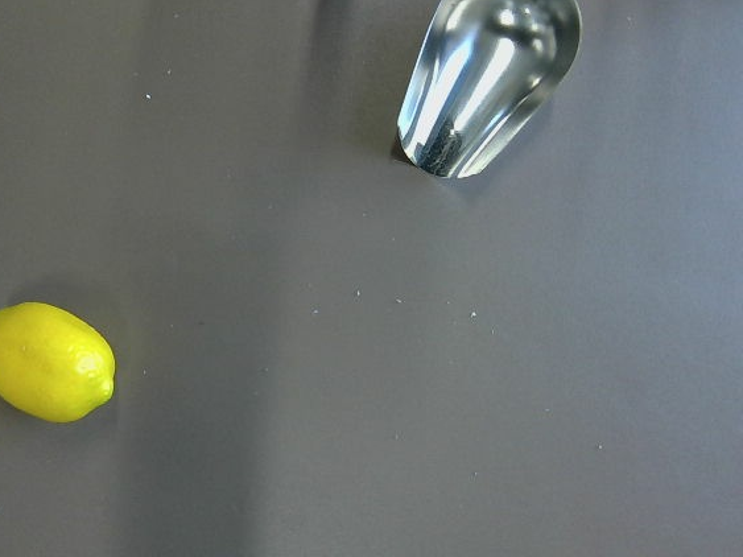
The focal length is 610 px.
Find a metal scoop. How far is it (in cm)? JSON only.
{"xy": [492, 62], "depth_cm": 40.4}
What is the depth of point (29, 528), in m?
0.403
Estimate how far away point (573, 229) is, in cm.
41.3
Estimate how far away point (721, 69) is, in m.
0.421
